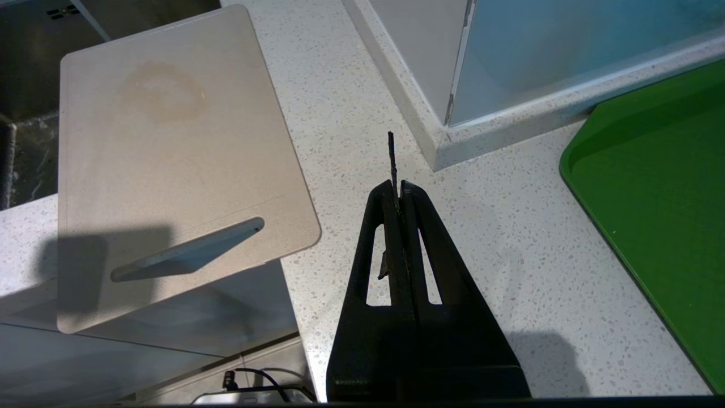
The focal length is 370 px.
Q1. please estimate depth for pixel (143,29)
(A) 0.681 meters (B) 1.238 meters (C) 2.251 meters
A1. A

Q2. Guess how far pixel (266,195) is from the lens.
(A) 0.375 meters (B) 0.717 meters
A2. A

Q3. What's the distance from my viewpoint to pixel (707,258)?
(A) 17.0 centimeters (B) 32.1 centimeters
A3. B

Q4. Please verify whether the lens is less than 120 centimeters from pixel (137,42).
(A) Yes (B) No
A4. A

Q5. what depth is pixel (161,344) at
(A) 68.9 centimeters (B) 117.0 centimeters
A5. A

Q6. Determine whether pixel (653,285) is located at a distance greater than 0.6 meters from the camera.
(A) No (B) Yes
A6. A

